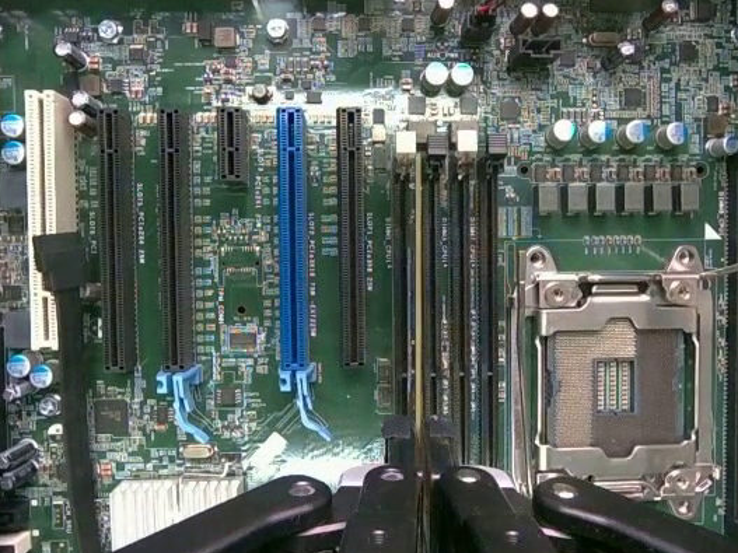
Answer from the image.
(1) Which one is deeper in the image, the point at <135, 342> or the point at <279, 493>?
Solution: the point at <135, 342>
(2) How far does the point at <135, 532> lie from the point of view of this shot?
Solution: 19.0 centimeters
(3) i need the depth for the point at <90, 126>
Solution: 18.7 centimeters
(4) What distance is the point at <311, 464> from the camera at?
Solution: 20.0 centimeters
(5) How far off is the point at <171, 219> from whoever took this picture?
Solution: 18.9 centimeters
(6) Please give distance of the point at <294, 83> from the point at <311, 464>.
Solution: 13.6 centimeters
